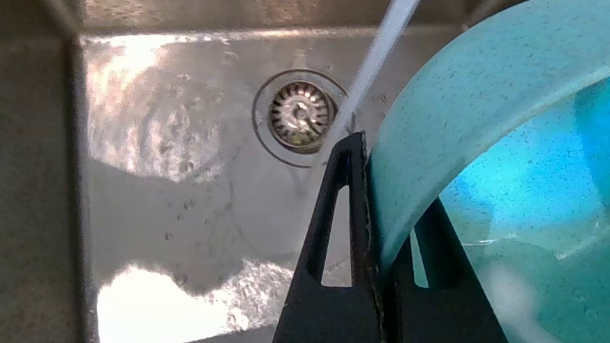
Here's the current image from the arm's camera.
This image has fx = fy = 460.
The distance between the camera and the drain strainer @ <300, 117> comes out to 48 cm.
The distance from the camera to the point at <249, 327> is 43 cm.
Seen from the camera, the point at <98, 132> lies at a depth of 45 cm.
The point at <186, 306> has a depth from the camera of 42 cm.
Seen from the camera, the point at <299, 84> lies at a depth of 48 cm.
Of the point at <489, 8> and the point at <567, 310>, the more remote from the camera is the point at <489, 8>.
